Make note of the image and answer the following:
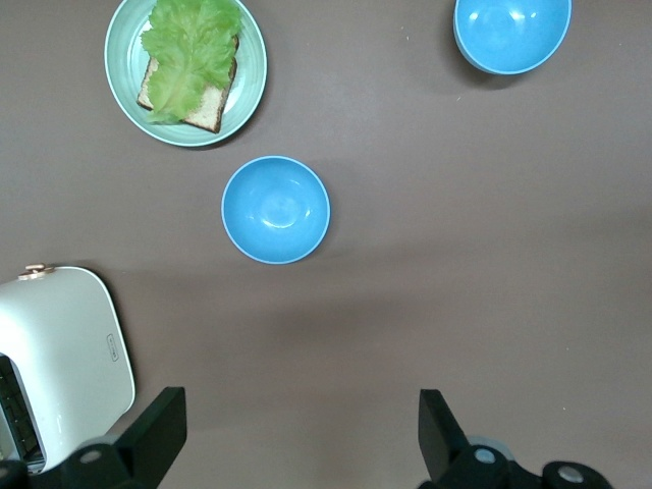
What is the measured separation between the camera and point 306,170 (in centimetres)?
49.3

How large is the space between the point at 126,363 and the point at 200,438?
6.48 inches

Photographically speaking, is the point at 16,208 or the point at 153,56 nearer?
the point at 153,56

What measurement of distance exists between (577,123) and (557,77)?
0.065 meters

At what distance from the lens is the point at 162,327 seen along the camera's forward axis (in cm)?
57.5

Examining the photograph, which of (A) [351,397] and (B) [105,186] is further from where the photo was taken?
(A) [351,397]

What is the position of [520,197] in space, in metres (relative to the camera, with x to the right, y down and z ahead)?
(0.259, -0.070, 0.532)

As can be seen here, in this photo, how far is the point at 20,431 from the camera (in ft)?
1.472

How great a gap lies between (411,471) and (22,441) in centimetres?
51.9

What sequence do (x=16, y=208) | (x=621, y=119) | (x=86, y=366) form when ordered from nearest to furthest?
(x=86, y=366) → (x=621, y=119) → (x=16, y=208)

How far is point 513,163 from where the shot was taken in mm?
525

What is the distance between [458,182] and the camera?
53.1 centimetres

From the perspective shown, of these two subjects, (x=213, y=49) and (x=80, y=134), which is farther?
(x=80, y=134)

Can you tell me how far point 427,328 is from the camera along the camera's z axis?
56.7 centimetres

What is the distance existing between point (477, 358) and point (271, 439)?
1.098 feet

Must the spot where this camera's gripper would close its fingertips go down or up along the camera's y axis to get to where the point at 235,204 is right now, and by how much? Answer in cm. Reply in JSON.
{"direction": "up", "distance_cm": 11.9}

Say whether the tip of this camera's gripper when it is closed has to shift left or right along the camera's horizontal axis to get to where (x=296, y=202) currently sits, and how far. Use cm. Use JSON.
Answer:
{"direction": "left", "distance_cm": 3.2}

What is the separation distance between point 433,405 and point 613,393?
0.612 m

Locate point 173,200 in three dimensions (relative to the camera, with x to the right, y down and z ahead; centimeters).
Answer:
(-21.4, -6.7, 54.2)

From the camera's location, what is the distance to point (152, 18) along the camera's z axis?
0.493m

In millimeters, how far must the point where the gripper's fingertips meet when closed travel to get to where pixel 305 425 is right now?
482

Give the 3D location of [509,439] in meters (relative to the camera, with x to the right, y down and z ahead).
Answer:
(0.275, 0.290, 0.596)

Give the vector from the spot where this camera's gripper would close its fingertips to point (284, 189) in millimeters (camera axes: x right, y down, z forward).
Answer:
(-48, -140, 357)

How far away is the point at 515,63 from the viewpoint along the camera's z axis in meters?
0.487

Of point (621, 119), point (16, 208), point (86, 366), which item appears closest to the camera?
point (86, 366)

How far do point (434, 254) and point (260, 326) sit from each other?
0.268 metres

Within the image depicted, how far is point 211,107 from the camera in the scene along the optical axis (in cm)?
50.4
